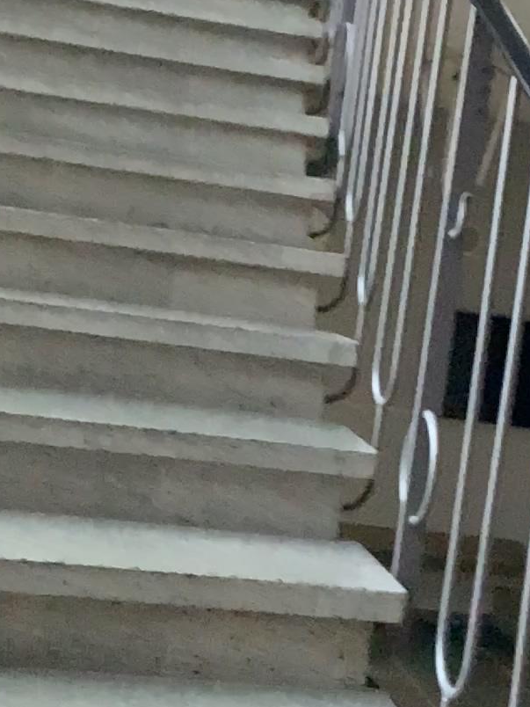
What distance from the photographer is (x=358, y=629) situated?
83.0 inches

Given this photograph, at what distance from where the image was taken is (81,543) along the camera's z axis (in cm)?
211

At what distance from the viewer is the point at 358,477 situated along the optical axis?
2408mm

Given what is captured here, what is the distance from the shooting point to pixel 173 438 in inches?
95.9

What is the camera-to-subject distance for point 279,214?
3.15m

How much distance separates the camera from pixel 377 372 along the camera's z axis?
2.60m

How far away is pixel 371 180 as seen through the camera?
114 inches

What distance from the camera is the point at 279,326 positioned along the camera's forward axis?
2.81m
